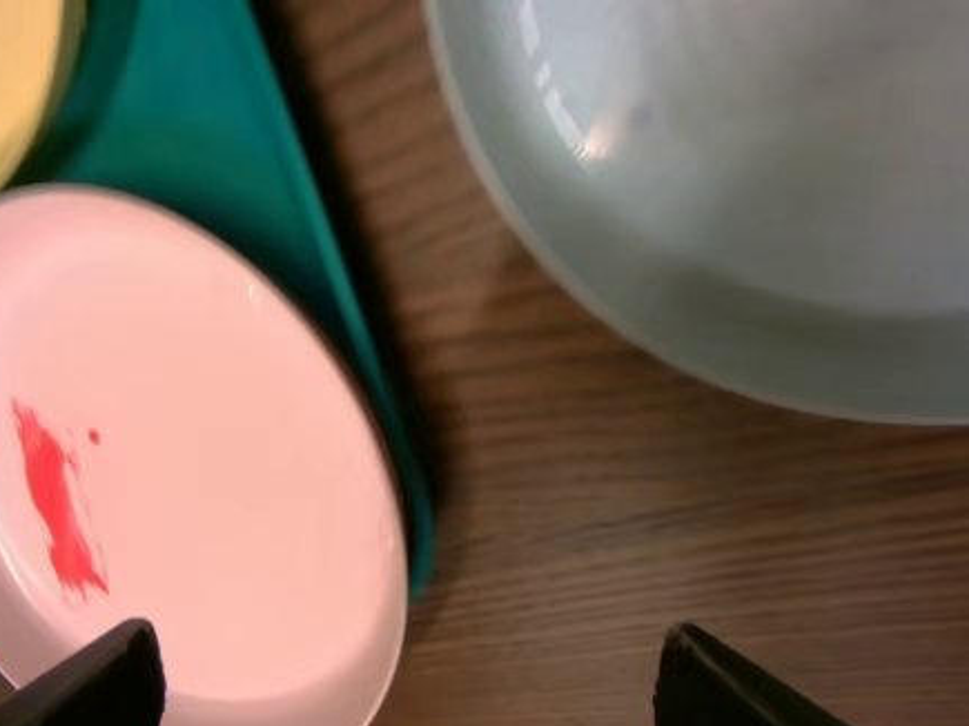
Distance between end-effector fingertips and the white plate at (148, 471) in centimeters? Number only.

15.8

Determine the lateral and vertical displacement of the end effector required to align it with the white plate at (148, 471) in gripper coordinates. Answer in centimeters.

left: 8.3; down: 4.5

